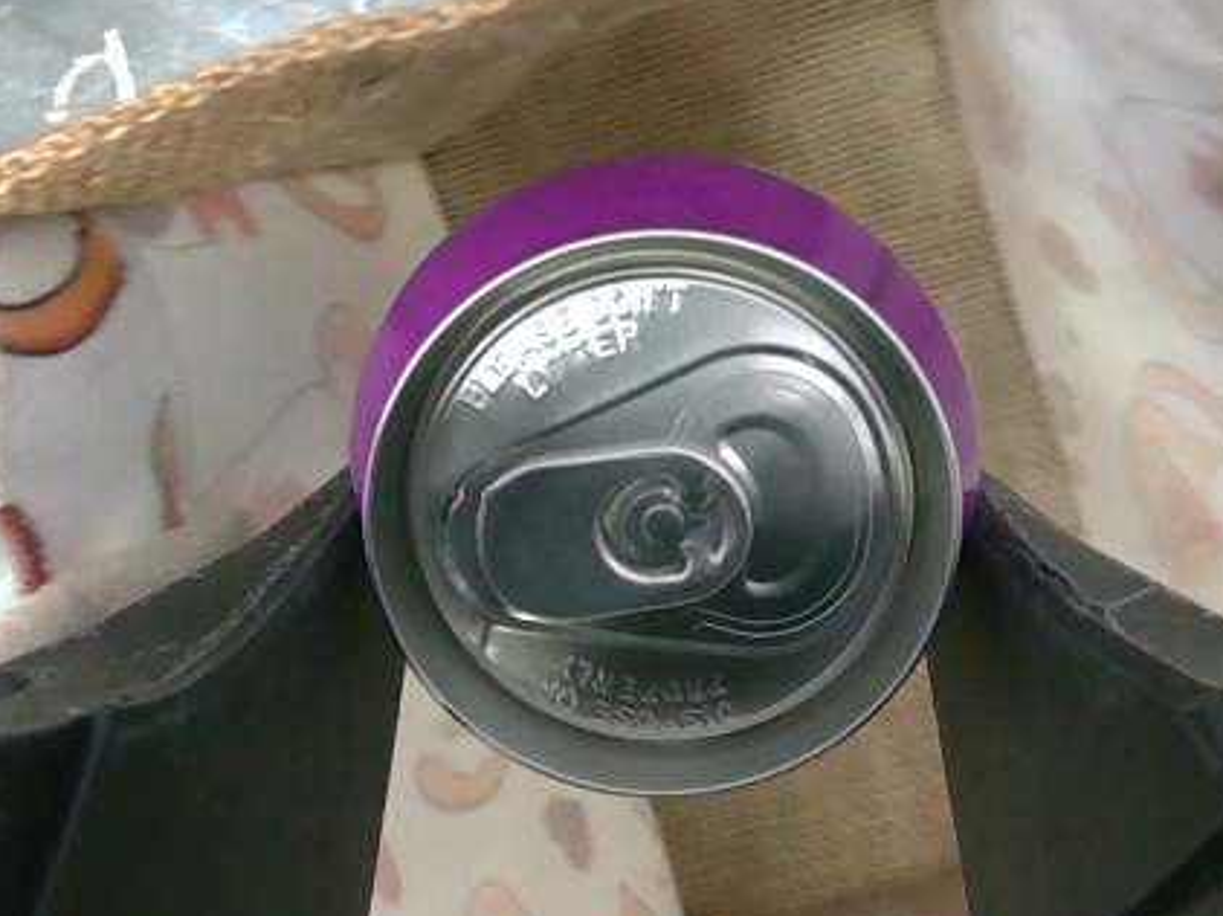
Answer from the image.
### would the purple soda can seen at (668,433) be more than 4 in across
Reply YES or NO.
NO

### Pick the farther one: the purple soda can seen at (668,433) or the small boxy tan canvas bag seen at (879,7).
Comparing how far the purple soda can seen at (668,433) and the small boxy tan canvas bag seen at (879,7) are from the camera, the farther is the small boxy tan canvas bag.

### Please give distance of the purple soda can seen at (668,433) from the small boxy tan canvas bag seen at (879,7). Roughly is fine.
Straight-line distance, the purple soda can seen at (668,433) to the small boxy tan canvas bag seen at (879,7): 13 cm.

